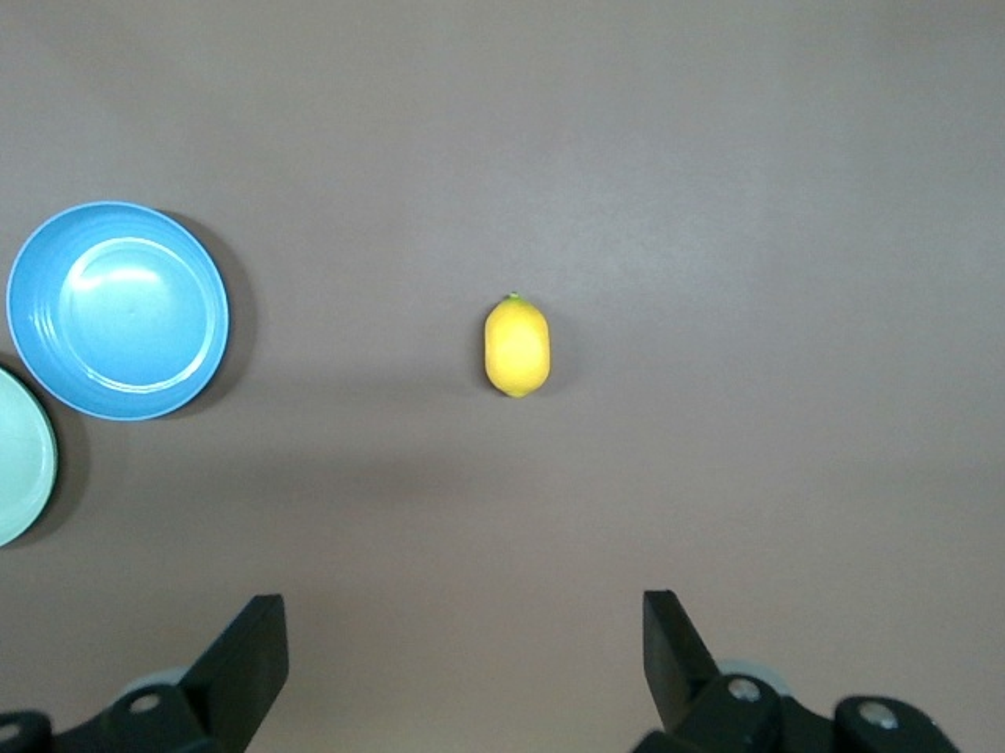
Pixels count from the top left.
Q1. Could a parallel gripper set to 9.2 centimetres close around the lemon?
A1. Yes

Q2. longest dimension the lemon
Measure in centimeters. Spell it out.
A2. Nine centimetres

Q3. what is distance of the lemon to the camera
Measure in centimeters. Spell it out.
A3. Fifty-two centimetres

